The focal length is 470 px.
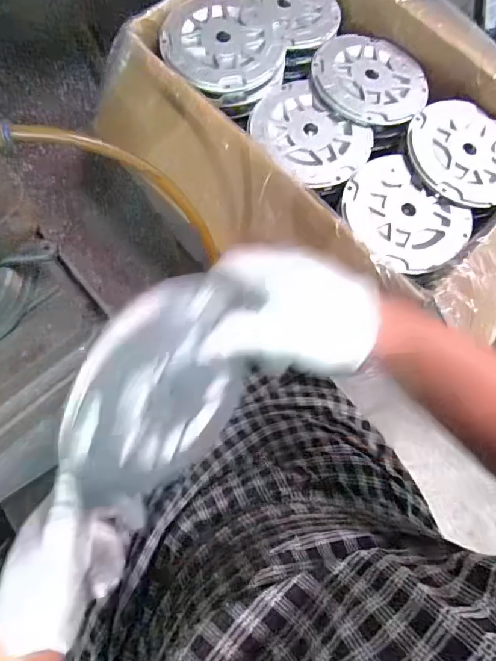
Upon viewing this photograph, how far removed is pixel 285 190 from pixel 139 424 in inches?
11.69

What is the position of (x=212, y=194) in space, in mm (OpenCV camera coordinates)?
(-40, -153, 524)

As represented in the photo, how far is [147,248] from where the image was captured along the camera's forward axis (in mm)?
673

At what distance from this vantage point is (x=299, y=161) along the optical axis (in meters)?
0.512

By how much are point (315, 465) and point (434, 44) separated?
1.633 feet

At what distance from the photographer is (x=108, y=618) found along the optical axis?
1.564 feet

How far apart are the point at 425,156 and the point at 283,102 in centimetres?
16.9

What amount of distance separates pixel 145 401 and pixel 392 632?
0.174 m

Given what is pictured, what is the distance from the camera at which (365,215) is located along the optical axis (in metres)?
0.491

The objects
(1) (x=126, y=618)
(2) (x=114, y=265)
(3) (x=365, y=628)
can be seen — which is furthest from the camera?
(2) (x=114, y=265)

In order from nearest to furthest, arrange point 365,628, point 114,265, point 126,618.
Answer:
1. point 365,628
2. point 126,618
3. point 114,265

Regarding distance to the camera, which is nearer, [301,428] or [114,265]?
[301,428]

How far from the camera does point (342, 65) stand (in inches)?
21.22

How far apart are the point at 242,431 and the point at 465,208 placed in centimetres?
36.2

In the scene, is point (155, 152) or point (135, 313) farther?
point (155, 152)

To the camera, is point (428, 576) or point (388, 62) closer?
point (428, 576)

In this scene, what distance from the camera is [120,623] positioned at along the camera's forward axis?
18.45 inches

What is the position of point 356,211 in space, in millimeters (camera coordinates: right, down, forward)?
(114, -126, 492)

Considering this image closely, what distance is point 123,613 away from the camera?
1.549ft

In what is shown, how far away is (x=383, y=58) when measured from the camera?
55.4 cm

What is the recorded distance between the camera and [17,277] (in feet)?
1.768

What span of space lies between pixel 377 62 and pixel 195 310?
0.450 metres

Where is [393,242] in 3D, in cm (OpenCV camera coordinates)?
(15.1, -9.1, 48.4)
